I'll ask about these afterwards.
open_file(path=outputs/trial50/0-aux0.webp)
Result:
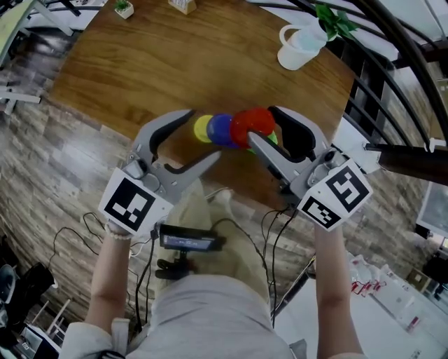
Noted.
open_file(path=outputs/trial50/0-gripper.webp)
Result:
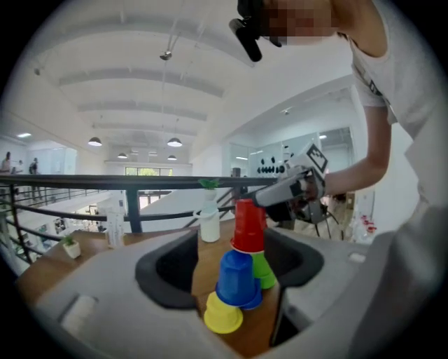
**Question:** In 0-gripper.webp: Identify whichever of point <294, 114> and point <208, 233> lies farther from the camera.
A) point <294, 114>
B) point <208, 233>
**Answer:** A)

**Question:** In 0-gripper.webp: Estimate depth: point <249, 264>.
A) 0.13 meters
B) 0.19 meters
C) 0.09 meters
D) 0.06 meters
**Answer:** A)

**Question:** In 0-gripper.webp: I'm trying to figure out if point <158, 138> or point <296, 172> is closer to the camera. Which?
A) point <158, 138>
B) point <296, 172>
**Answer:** B)

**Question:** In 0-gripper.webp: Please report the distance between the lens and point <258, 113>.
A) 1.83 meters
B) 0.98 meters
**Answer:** A)

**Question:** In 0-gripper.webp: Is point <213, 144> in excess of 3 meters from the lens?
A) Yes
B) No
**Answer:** A)

